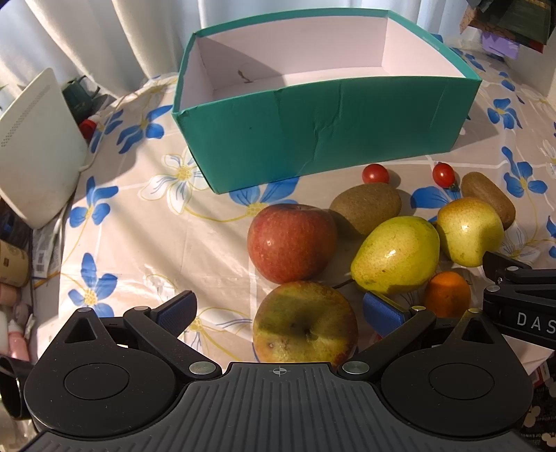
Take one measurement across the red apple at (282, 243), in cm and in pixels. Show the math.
Physical span ≈ 6.3 cm
Edge pixels: (247, 243), (336, 243)
Apparent span = 336 − 247 = 89 px
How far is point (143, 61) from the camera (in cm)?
36.5
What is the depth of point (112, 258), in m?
0.241
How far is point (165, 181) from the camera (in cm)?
27.5
